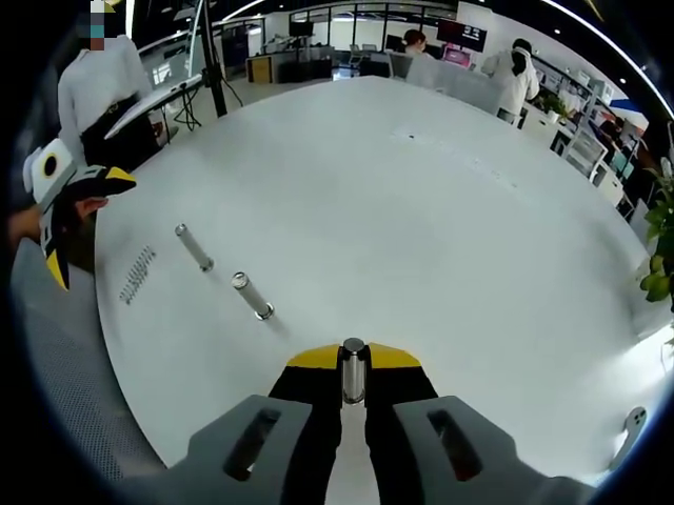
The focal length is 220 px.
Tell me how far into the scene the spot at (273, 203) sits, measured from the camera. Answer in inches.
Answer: 10.1 inches
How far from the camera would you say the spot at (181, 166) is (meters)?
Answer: 0.326 meters
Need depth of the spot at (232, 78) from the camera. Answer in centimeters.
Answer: 372.4 centimeters
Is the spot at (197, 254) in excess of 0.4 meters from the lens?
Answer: No
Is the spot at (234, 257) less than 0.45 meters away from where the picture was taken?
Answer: Yes
